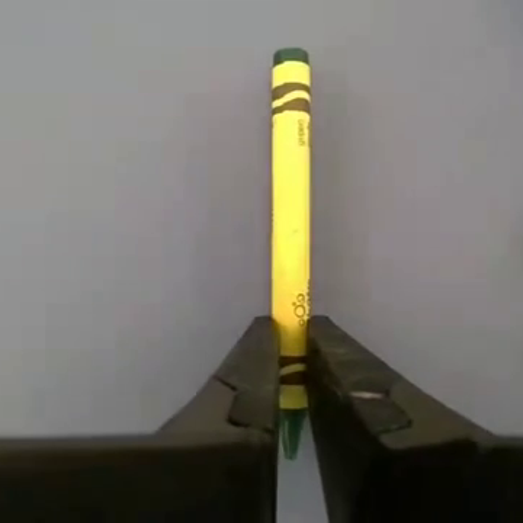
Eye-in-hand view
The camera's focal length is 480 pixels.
- the yellow crayon length: 8.9 centimetres
- the yellow crayon z distance from camera: 10.0 centimetres
